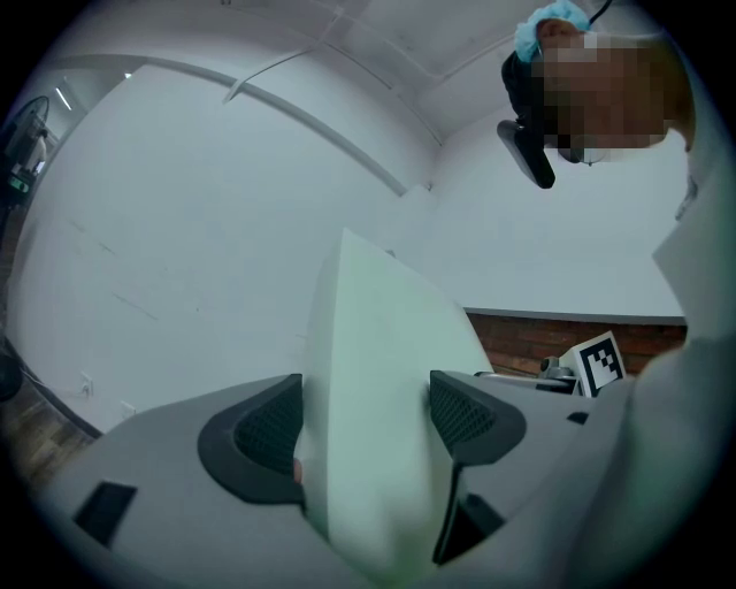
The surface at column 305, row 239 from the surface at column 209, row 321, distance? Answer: 0.563 metres
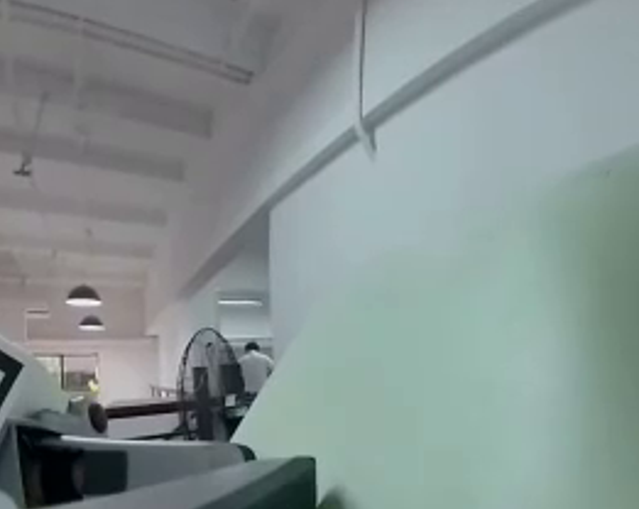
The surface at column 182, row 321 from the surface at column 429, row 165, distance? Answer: 4.511 metres
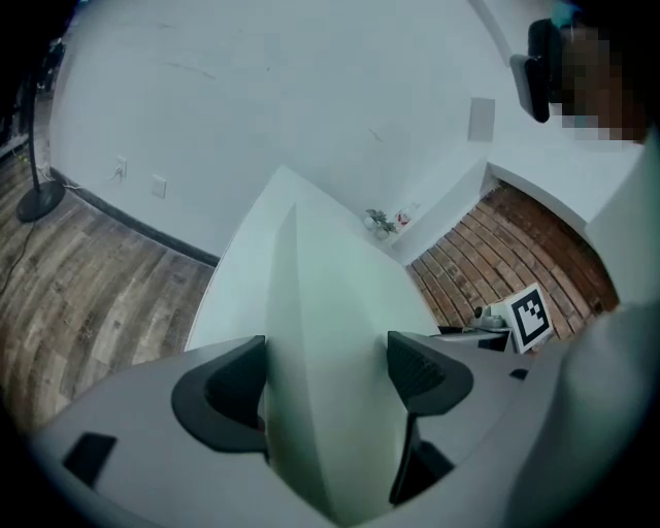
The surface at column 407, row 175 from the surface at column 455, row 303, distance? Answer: 0.634 metres
